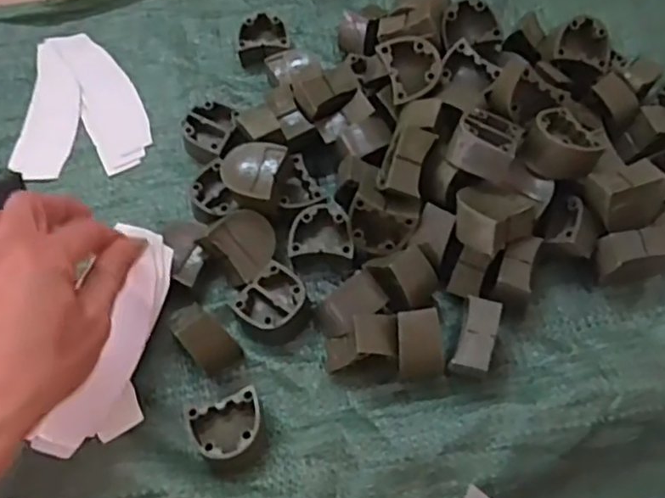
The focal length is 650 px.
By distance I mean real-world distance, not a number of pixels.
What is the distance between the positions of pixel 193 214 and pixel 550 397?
274mm

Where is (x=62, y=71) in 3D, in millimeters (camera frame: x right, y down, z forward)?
(-227, -149, 538)

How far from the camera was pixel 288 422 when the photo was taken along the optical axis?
1.332 ft

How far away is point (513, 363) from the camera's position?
1.369 feet

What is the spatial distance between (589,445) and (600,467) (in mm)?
20

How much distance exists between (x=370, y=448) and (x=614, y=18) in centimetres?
41.7

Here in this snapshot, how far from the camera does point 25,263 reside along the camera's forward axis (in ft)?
1.09

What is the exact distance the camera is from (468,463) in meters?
0.38

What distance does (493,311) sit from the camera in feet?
1.28

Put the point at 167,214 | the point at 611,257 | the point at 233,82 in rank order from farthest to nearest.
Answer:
the point at 233,82 → the point at 167,214 → the point at 611,257

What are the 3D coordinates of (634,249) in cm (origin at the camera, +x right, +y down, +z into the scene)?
(19.1, 0.0, 40.7)

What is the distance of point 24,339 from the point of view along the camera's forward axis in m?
0.32

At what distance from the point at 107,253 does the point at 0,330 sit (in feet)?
0.24

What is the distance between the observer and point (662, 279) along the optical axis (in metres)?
0.44

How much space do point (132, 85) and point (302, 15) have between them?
160 mm

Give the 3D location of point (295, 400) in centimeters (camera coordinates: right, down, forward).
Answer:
(-2.4, 9.5, 41.1)

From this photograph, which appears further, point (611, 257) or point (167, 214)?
point (167, 214)

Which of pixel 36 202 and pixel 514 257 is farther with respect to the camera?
pixel 514 257

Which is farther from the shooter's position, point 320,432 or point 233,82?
point 233,82

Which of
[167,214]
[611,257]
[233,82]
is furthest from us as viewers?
[233,82]

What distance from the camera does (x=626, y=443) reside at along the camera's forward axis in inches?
15.85

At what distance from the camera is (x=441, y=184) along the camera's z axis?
0.42m

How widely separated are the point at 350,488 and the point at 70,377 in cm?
16.9
